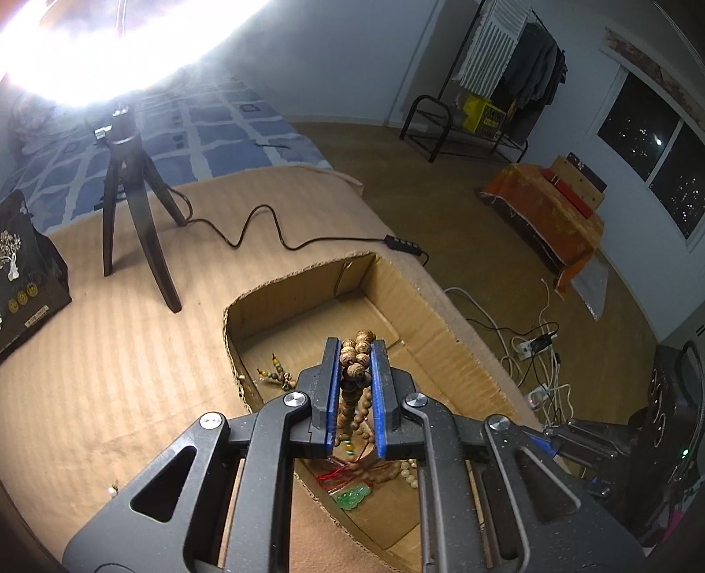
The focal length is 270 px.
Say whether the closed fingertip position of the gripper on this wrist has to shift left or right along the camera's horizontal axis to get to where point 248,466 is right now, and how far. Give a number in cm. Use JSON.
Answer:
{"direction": "left", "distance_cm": 2.5}

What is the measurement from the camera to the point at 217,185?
1.235 ft

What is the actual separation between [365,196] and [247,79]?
37.47 inches

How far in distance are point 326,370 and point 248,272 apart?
234 mm

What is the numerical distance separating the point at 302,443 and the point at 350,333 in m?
0.21

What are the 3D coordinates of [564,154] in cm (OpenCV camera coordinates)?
(216.9, -126.2, 193.7)

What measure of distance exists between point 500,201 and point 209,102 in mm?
1487

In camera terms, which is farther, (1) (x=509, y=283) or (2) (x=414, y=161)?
(2) (x=414, y=161)

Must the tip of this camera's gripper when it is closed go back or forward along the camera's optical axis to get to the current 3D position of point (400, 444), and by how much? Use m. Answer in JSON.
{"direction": "back", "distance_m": 0.065}

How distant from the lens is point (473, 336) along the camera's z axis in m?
0.34

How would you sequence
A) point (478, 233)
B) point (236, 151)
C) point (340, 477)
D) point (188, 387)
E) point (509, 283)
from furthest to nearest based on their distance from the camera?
point (478, 233), point (509, 283), point (236, 151), point (188, 387), point (340, 477)

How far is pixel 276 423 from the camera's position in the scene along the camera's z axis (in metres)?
0.07

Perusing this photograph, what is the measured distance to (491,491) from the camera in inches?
1.87

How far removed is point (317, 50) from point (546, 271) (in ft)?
5.75

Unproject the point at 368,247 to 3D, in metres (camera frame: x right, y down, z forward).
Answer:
(0.022, -0.043, 0.382)

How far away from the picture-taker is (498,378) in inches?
11.97

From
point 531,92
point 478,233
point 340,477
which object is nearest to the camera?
point 340,477

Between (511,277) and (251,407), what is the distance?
1.15 metres

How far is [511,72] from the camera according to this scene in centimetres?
129.8

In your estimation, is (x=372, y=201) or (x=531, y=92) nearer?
(x=372, y=201)

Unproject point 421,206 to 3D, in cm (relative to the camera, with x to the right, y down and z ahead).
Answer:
(30.8, -32.1, 116.4)

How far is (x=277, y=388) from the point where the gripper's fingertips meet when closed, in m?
0.12

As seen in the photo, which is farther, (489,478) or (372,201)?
(372,201)

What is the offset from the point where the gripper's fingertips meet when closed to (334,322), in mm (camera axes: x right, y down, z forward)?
(-19, 11, 147)

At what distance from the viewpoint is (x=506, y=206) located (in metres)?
1.33

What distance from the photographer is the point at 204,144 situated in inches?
18.70

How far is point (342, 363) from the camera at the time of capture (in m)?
0.11
